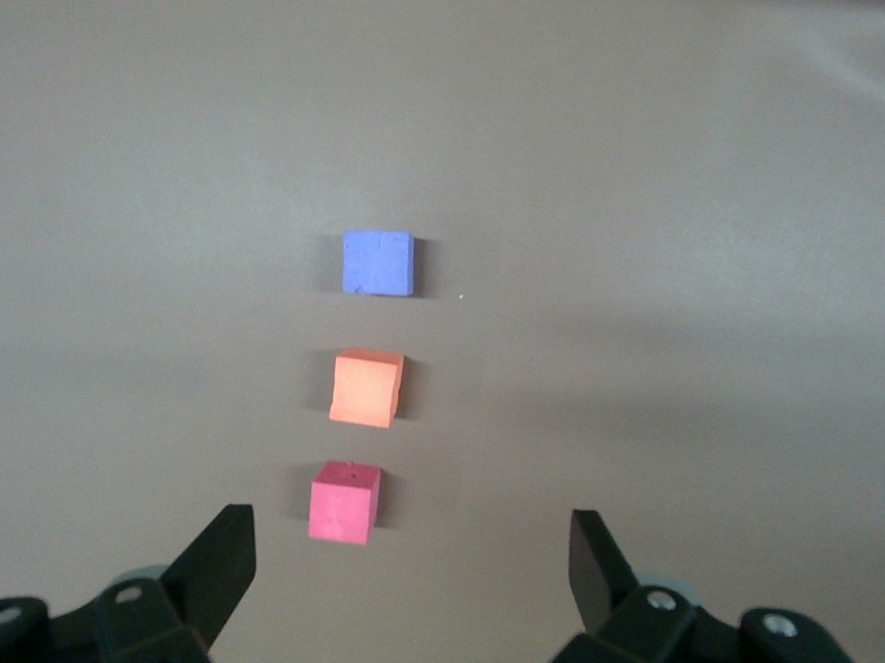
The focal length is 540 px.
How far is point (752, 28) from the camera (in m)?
0.520
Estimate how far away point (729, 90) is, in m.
0.528
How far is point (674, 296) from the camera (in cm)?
55.4
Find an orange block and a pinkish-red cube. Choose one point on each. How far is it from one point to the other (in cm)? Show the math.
Orange block: pixel (367, 373), depth ≈ 51.4 cm
Pinkish-red cube: pixel (346, 486), depth ≈ 53.1 cm
Offset across the image ≈ 11.6 cm
Depth offset = 53.1 - 51.4 = 1.7 cm
Total distance = sqrt(offset across the image^2 + depth offset^2) = sqrt(11.6^2 + 1.7^2) = 11.7 cm
